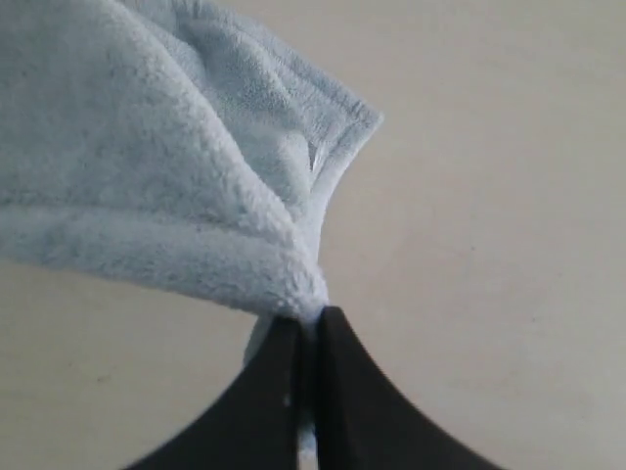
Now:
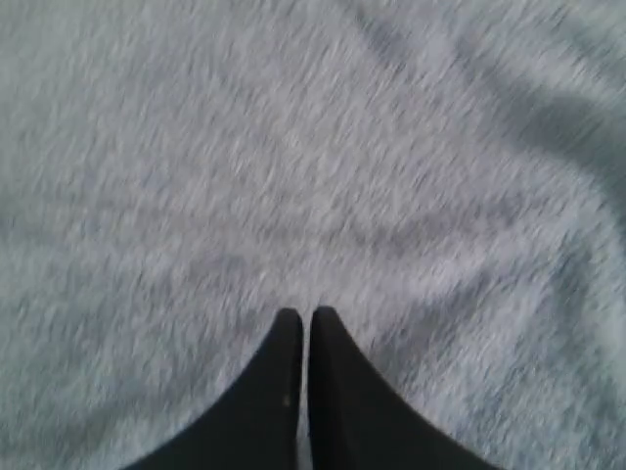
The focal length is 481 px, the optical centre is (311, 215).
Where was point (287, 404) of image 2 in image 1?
on the gripper
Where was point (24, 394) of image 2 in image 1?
out of view
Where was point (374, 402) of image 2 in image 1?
on the gripper
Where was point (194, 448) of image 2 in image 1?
on the gripper
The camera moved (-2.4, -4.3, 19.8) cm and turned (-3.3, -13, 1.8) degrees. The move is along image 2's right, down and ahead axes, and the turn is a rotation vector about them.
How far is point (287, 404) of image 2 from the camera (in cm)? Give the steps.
In image 1: it moves with the camera, so can't triangulate
Depth ~ 7.5 cm
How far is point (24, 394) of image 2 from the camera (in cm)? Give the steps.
In image 1: out of view, so can't triangulate
Depth ~ 20.1 cm
